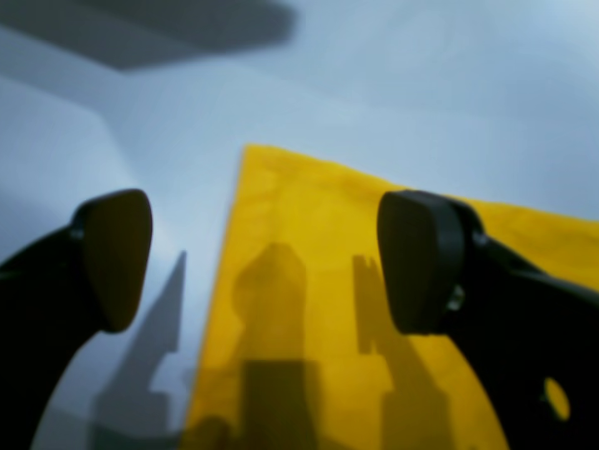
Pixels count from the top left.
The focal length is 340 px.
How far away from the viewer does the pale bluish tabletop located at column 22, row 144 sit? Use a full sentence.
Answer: From the lens, the pale bluish tabletop located at column 22, row 144 is about 17.0 centimeters away.
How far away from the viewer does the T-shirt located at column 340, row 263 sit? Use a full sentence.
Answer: From the lens, the T-shirt located at column 340, row 263 is about 18.0 centimeters away.
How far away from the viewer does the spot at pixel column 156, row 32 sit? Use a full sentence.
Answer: From the lens, the spot at pixel column 156, row 32 is about 20.2 centimeters away.
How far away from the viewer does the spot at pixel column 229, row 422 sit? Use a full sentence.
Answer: From the lens, the spot at pixel column 229, row 422 is about 15.3 centimeters away.
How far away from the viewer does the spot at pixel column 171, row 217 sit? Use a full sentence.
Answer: From the lens, the spot at pixel column 171, row 217 is about 17.4 centimeters away.
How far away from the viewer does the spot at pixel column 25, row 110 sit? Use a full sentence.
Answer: From the lens, the spot at pixel column 25, row 110 is about 17.5 centimeters away.
